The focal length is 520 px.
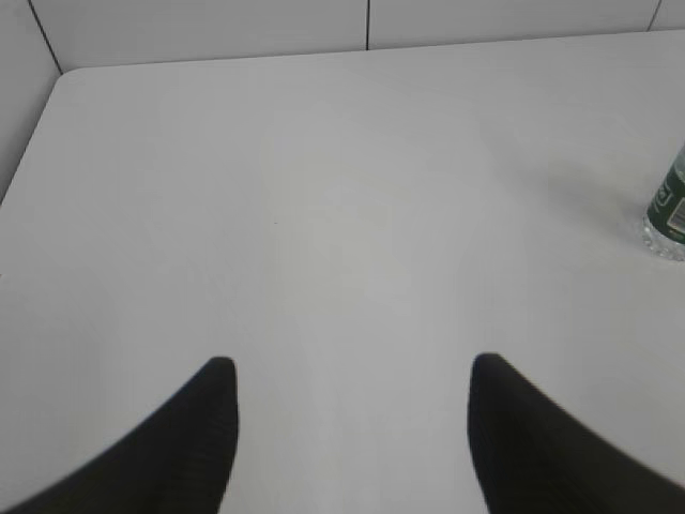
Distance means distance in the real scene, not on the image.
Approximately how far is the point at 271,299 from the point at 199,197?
0.149 metres

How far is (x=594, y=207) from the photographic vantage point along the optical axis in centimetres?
49.3

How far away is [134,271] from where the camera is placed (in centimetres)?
45.6

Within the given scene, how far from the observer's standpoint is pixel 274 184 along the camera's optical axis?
52.8 cm

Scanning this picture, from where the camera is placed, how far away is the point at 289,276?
448 millimetres

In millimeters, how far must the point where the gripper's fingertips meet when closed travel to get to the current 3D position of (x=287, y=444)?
257

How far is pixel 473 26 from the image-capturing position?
27.44 inches

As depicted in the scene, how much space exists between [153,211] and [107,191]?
6.0cm

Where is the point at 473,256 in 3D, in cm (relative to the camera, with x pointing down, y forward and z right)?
(1.5, 45.7, 11.4)

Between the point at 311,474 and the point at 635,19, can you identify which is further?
the point at 635,19

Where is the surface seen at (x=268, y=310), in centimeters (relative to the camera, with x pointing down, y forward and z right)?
(5.7, 42.5, -6.0)

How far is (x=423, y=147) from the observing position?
56.3 centimetres

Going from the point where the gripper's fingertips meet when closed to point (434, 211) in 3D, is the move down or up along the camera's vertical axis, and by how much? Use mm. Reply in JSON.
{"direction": "up", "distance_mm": 62}

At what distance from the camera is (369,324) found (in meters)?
0.413

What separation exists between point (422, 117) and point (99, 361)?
41.0 cm

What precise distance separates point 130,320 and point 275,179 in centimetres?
19.6

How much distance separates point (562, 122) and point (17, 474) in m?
0.586

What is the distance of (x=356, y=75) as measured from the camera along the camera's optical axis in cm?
66.5

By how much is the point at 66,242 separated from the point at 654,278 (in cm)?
50.7

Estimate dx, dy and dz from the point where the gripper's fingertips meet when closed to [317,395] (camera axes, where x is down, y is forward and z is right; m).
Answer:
(0.076, 0.255, -0.021)

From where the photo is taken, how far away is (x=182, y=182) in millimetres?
534

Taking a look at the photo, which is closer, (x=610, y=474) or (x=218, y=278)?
(x=610, y=474)

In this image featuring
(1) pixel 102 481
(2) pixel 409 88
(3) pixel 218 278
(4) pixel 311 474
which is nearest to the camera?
(1) pixel 102 481

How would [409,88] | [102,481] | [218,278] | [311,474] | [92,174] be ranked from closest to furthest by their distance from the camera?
[102,481]
[311,474]
[218,278]
[92,174]
[409,88]

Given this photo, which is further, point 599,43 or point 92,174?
point 599,43

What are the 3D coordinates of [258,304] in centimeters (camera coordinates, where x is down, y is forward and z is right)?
(5.3, 42.9, -6.9)

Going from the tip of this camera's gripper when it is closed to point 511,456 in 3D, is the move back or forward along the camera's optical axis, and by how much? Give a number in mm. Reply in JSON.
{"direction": "back", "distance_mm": 25}
